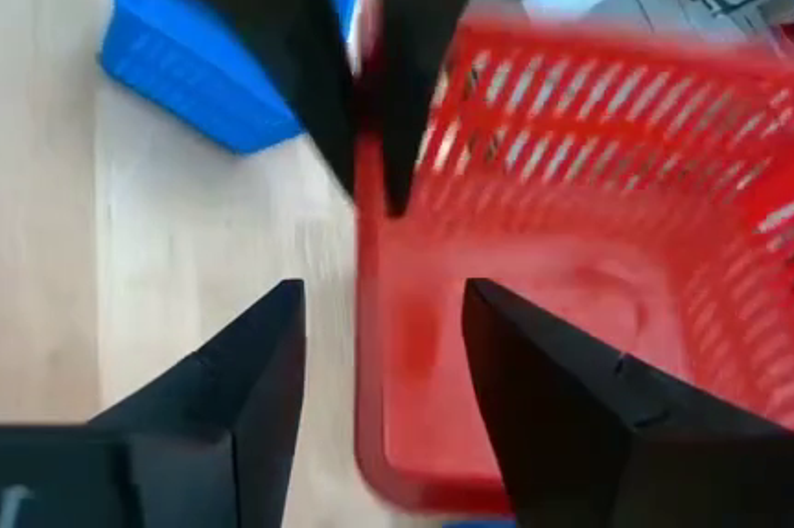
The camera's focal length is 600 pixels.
If the blue basket at 174,56 stays put, which way does the red basket at 665,184 go to reach it, right or left?
=> left
Which direction in the image, down or up, should the blue basket at 174,56 be moved toward the red basket at 665,184?
=> down
Would the gripper's fingertips stop short of the blue basket at 174,56 on a forward move of 70 mm? Yes or no?
=> yes
Looking at this image, if the gripper moves 200 mm forward, will the fingertips travel beyond the red basket at 665,184? Yes or no?
=> yes
